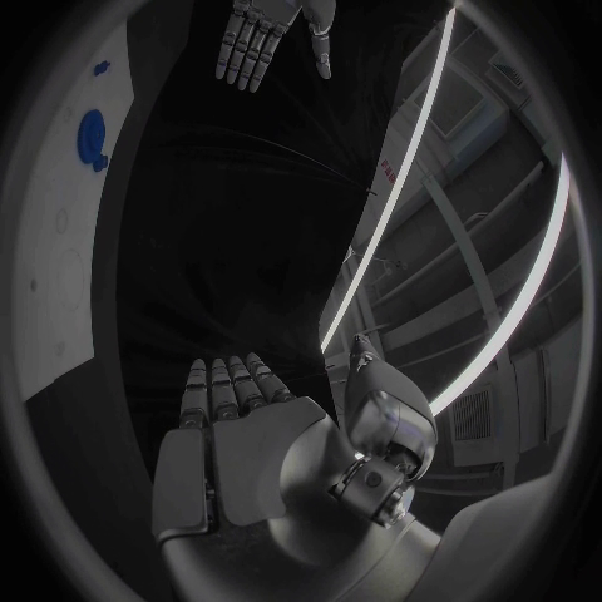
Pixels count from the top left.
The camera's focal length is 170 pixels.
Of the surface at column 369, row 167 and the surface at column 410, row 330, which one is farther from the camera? The surface at column 410, row 330.
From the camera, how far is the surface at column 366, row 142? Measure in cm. 74 centimeters.
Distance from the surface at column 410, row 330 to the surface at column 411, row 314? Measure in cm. 25 centimeters.
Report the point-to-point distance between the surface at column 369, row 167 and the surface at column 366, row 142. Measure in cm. 12 centimeters.
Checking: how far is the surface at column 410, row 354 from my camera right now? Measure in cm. 266 centimeters.
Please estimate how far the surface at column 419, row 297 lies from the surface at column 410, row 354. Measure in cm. 86 centimeters.
